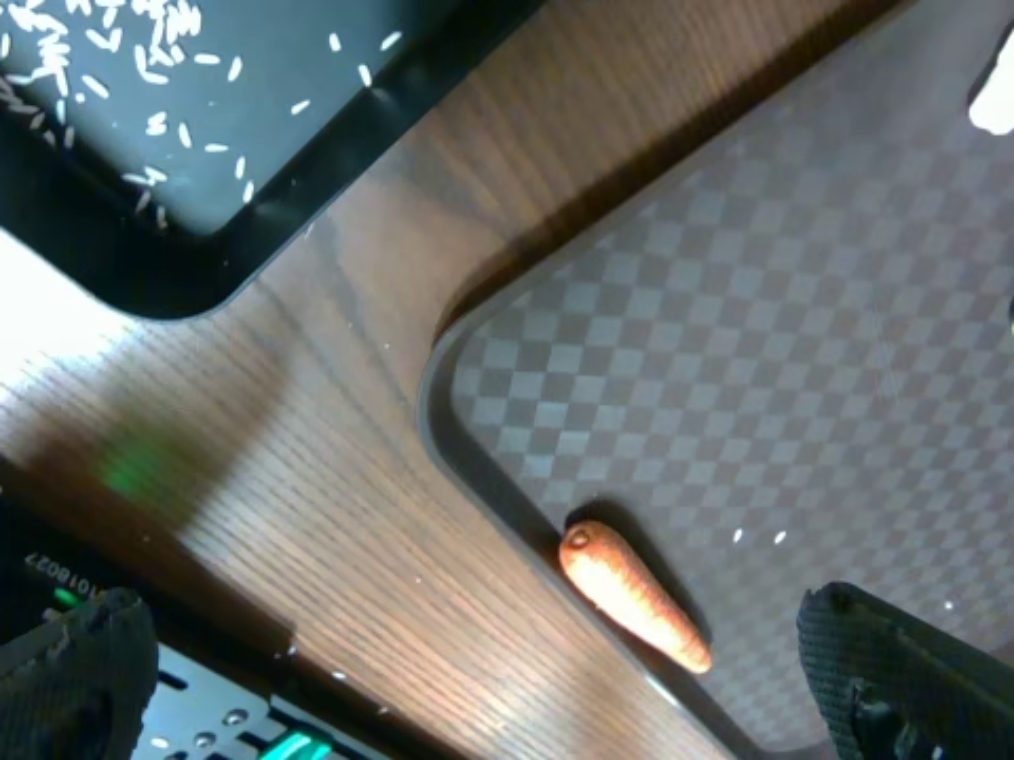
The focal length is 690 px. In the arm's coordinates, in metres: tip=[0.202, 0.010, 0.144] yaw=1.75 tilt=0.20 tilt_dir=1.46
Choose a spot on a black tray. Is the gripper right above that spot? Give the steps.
Black tray: at (163, 275)
Spot straight below the gripper: (381, 260)
Error right in the image ≈ -0.064 m
Error up in the image ≈ 0.006 m, after correcting for the viewing angle (in raw pixels, the point is below the landing spot)
Image right, in the arm's axes = (cos(yaw), sin(yaw)) = (cos(1.75), sin(1.75)) = (-0.178, 0.984)
Image up, in the arm's axes = (-sin(yaw), cos(yaw)) = (-0.984, -0.178)
Move = error right × image right + error up × image up = -0.064 × (-0.178, 0.984) + 0.006 × (-0.984, -0.178) = (0.005, -0.064) m
New position = tip + move = (0.202, 0.010) + (0.005, -0.064) = (0.207, -0.054) m
Length of the move = √(0.005² + (-0.064)²) = 0.064 m
Lined up (within 0.02 m)? 0.064 ≥ 0.02, so no
